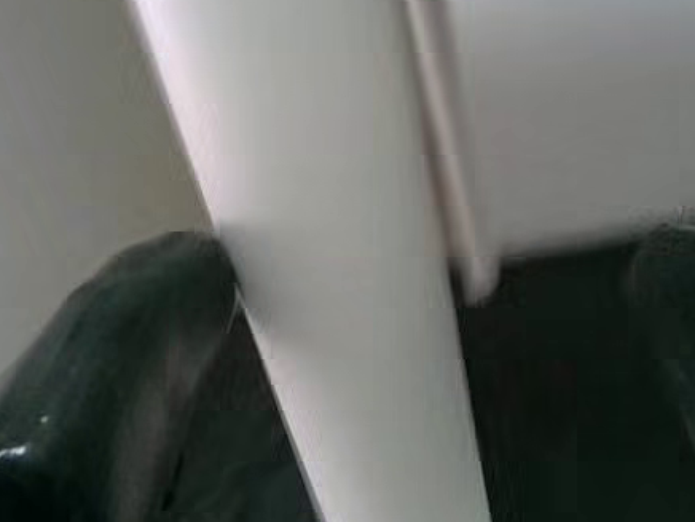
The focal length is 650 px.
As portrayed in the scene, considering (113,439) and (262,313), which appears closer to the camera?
(113,439)

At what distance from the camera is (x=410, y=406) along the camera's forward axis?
10.8cm

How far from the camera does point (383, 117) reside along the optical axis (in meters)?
0.091

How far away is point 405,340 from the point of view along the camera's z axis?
4.12 inches

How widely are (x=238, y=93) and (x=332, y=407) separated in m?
0.053

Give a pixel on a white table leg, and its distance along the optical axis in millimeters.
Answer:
[325, 248], 96 millimeters

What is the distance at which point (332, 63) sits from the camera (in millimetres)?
87

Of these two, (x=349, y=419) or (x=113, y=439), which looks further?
(x=349, y=419)

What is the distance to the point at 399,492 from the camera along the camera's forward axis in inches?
4.56

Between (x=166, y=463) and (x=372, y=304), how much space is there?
0.040 meters

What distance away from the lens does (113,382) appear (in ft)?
0.211

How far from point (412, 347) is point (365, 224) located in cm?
2.3

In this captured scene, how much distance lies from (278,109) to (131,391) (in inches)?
1.64

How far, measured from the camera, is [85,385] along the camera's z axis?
62mm

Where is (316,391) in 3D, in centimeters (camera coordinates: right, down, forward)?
(-0.5, 2.1, 10.8)

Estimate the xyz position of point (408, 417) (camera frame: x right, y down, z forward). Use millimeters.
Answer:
(10, 26, 109)

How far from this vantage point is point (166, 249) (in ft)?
0.294
